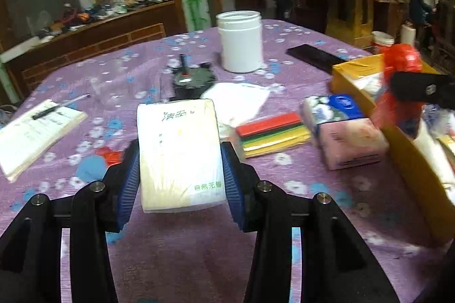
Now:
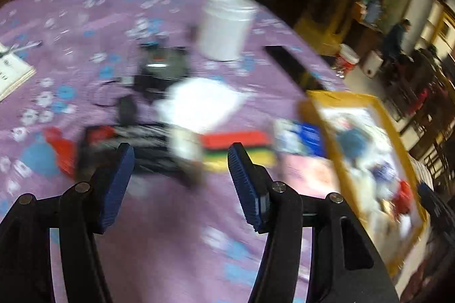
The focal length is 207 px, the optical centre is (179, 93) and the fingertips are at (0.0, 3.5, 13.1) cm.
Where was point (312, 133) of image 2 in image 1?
[345, 100]
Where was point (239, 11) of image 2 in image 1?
[249, 21]
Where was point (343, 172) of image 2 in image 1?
[385, 123]
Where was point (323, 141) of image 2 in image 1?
[358, 104]
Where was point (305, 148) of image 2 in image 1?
[341, 114]
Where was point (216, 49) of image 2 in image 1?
[238, 60]
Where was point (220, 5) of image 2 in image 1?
[230, 20]
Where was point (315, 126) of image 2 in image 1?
[346, 94]
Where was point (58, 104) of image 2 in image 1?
[109, 133]
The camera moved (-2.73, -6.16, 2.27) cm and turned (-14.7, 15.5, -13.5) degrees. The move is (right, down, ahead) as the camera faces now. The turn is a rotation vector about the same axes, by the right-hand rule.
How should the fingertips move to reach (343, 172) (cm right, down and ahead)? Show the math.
Same point in image 1: (385, 123)
Lens distortion: large, but it has little effect on this depth
Without the rotation = (385, 123) rotated by (14.7, -15.5, 13.5) degrees = (288, 101)
Shift in y = 101 - 172 = -71 px
Pixels from centre = 101 - 93 = 8 px
Depth = (focal length * move down - pixels from centre * move ahead) / shift = (207 * (-6.16) - 8 * 2.27) / (-71) = (-1275.12 - 18.16) / (-71) = -1293.28 / (-71) = 18.2 cm
Right of the camera ≈ 20.3 cm
Down from the camera ≈ 9.8 cm
From the fingertips = (right, down, depth) - fingertips = (20.3, 9.8, 18.2) - (0.0, 3.5, 13.1) = (20.3, 6.3, 5.1) cm
Between the fingers? no
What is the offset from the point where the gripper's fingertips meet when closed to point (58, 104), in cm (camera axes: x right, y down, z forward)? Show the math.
Same point in image 1: (109, 133)
Lens distortion: large, but it has little effect on this depth
Without the rotation = (109, 133) rotated by (14.7, -15.5, 13.5) degrees = (37, 54)
Shift in y = 54 - 104 = -50 px
Pixels from centre = 54 - 93 = -39 px
Depth = (focal length * move down - pixels from centre * move ahead) / shift = (207 * (-6.16) - (-39) * 2.27) / (-50) = (-1275.12 - (-88.53)) / (-50) = -1186.59 / (-50) = 23.7 cm
Right of the camera ≈ -15.8 cm
Down from the camera ≈ 1.5 cm
From the fingertips = (right, down, depth) - fingertips = (-15.8, 1.5, 23.7) - (0.0, 3.5, 13.1) = (-15.8, -2.0, 10.6) cm
Between the fingers? no
